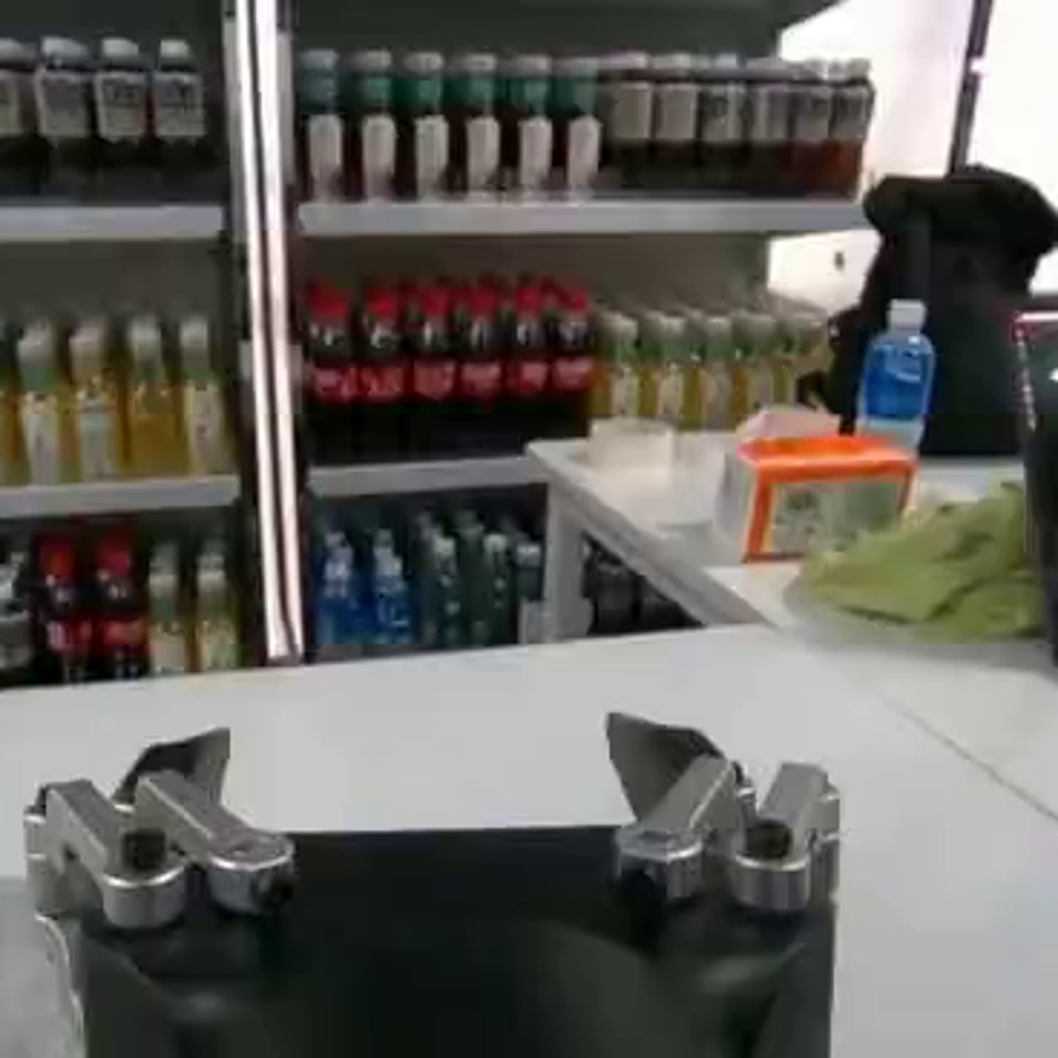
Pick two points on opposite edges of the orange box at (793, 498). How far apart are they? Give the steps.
Real size ≈ 15.6 cm
Edges: (720, 498), (907, 498)
Size in the image = 907 - 720 = 187 px
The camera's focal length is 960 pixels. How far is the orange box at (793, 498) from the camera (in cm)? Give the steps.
Distance from the camera = focal length * real size / size in the image = 960 * 15.6 / 187 = 80.1 cm
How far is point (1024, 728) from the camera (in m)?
0.558
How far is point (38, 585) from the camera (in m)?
1.368
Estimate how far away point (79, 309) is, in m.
1.556
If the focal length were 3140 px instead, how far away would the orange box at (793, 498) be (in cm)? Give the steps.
Distance from the camera = focal length * real size / size in the image = 3140 * 15.6 / 187 = 261.9 cm
